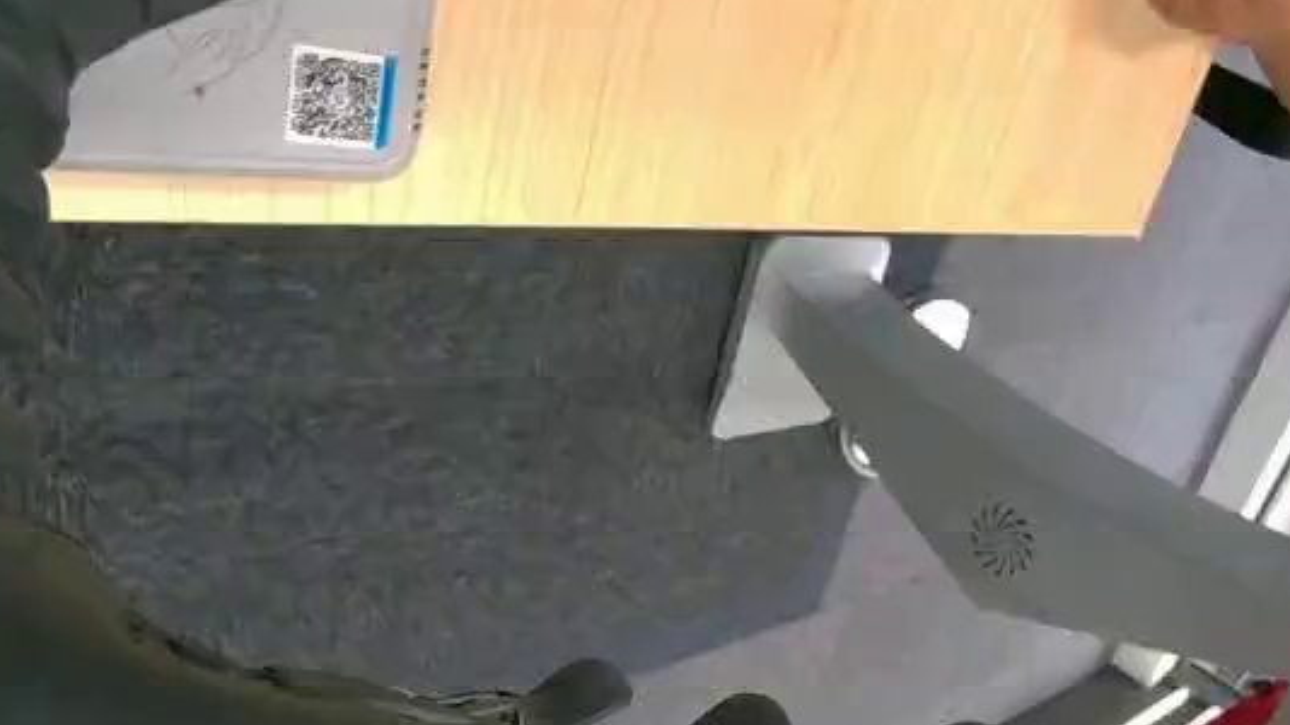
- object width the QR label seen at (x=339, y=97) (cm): 2
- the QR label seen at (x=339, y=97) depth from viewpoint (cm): 24
